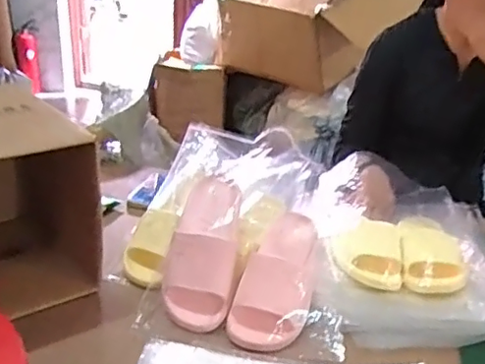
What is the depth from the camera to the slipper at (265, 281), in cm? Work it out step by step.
Edge pixels: (300, 213), (254, 351)
Actual span across the view ≈ 21.2 cm
Apparent span = √((300 − 254)² + (351 − 213)²) = 145 px
Focal length ≈ 560 px
Depth = focal length × actual span / apparent span = 560 × 21.2 / 145 = 81.9 cm
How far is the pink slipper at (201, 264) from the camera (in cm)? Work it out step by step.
Edge pixels: (215, 177), (189, 331)
Actual span across the view ≈ 22.6 cm
Apparent span = √((215 − 189)² + (331 − 177)²) = 156 px
Depth = focal length × actual span / apparent span = 560 × 22.6 / 156 = 81.1 cm
